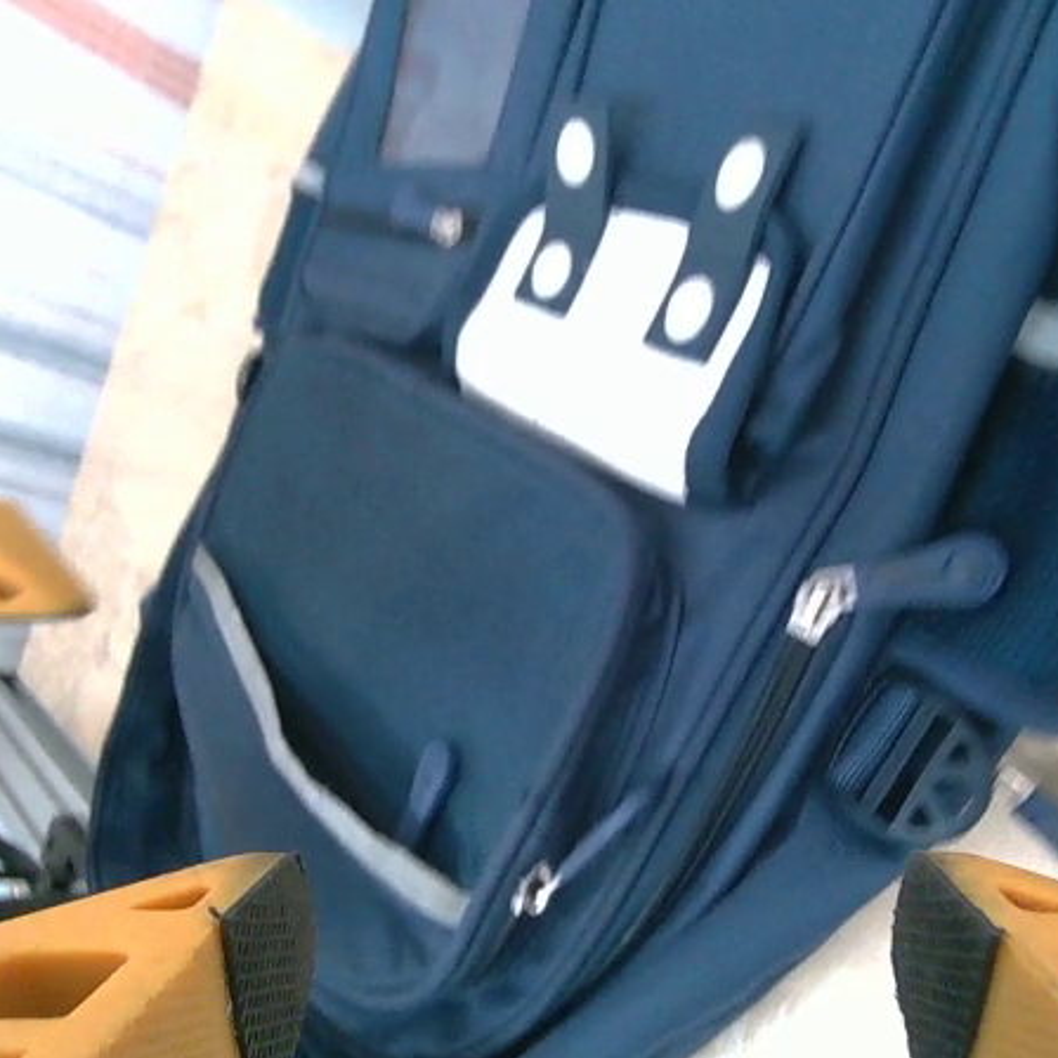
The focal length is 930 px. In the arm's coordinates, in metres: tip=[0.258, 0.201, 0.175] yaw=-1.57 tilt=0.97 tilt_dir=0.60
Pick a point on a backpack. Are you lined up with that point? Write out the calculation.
Backpack: at (752, 383)
Spot straight below the gripper: (908, 885)
Gap right in the image ≈ -0.026 m
Gap up in the image ≈ 0.101 m
Image right, in the arm's axes = (cos(yaw), sin(yaw)) = (cos(-1.57), sin(-1.57)) = (0.001, -1.000)
Image up, in the arm's axes = (-sin(yaw), cos(yaw)) = (1.000, 0.001)
Move = gap right × image right + gap up × image up = -0.026 × (0.001, -1.000) + 0.101 × (1.000, 0.001) = (0.101, 0.026) m
Goal = tip + move = (0.258, 0.201) + (0.101, 0.026) = (0.359, 0.227) m
Length of the move = √(0.101² + 0.026²) = 0.104 m
Lined up (within 0.02 m)? 0.104 ≥ 0.02, so no
